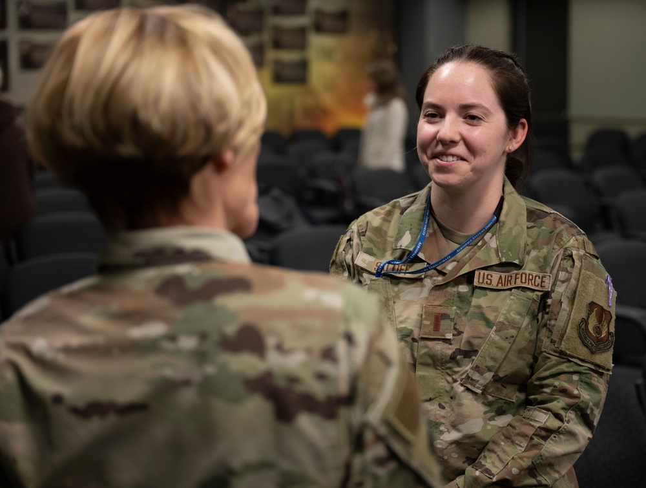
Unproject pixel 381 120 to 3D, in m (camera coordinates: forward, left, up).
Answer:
(6.11, -0.48, 1.01)

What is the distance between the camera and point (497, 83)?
1499mm

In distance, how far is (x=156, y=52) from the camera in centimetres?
73

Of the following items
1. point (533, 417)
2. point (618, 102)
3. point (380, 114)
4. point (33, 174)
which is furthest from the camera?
point (618, 102)

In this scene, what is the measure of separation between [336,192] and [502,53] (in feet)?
16.6

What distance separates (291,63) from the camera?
10477 mm

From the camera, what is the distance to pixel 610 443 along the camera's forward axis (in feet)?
6.82

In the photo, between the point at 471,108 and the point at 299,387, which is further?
the point at 471,108

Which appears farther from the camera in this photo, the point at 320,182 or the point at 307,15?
the point at 307,15

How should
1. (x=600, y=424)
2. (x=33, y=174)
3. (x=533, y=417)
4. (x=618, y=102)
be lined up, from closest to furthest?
(x=533, y=417) < (x=600, y=424) < (x=33, y=174) < (x=618, y=102)

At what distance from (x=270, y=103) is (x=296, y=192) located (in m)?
4.53

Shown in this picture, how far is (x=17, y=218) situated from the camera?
111 inches

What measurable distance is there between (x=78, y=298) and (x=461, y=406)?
0.87 metres

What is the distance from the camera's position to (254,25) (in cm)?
1023

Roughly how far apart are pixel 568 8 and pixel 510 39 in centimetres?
83

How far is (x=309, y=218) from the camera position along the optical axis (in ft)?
15.1

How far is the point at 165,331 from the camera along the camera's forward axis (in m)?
0.74

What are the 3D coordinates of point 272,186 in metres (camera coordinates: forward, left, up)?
(4.72, 0.32, 0.36)

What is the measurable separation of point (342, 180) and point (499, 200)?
4.29m

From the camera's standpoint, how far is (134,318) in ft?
2.47

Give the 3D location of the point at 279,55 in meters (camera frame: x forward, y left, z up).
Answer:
(10.44, 0.61, 2.63)

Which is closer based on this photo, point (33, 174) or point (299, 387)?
point (299, 387)

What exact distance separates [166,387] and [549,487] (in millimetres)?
967
